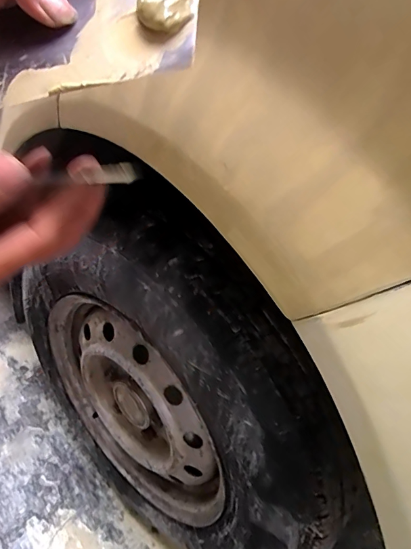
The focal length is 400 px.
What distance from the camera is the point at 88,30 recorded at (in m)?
0.220

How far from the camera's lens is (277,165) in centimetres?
25.9

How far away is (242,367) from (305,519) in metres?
0.177

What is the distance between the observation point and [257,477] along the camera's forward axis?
0.416 m

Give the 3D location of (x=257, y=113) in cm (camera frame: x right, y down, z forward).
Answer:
(3.4, -10.6, 25.7)

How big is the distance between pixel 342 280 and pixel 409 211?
57 millimetres

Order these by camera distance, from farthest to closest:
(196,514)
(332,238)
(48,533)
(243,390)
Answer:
(48,533), (196,514), (243,390), (332,238)

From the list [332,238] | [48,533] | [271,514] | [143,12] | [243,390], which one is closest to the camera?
[143,12]

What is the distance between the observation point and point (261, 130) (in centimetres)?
25.8

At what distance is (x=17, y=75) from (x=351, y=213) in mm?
215

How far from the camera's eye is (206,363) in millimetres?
398

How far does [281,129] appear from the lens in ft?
0.830

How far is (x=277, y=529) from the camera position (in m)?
0.439

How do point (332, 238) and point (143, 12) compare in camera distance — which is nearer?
point (143, 12)

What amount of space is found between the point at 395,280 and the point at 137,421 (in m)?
0.476

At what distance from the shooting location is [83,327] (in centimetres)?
61.3

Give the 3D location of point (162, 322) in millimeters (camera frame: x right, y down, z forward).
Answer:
(-44, 49, 414)

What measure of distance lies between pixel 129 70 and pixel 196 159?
87 millimetres

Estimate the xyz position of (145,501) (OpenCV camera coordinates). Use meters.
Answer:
(-0.103, 0.387, 0.695)

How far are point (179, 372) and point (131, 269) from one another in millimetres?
124

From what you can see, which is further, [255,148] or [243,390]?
[243,390]

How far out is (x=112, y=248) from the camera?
1.445ft

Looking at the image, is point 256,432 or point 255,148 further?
point 256,432
